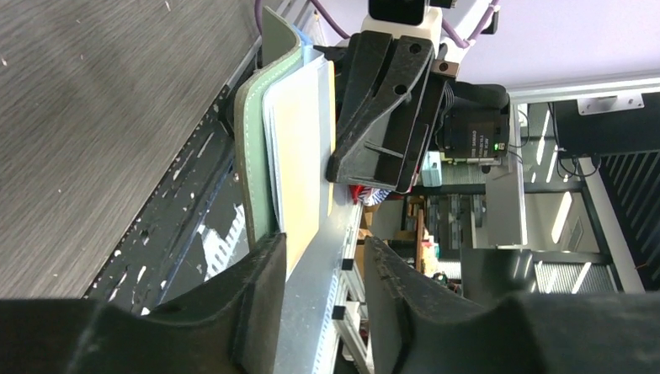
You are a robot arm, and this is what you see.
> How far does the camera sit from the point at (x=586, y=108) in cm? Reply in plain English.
It's 82.7 cm away.
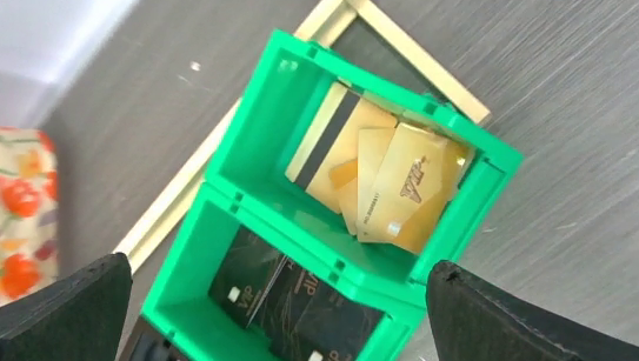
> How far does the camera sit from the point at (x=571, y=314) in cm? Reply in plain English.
It's 34.5 cm away.
